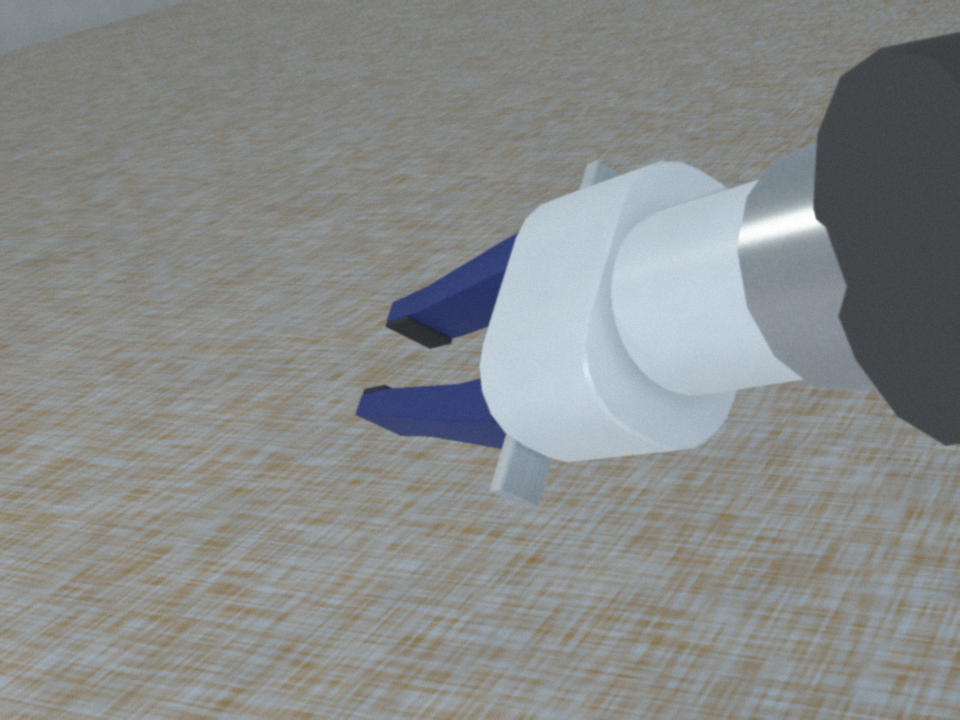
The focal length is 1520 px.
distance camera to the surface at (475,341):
145 cm
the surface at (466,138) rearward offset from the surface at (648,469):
120 cm
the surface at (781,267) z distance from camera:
32 cm
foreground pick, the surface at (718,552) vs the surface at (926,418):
The surface at (926,418)
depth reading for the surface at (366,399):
51 cm
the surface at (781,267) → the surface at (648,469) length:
82 cm
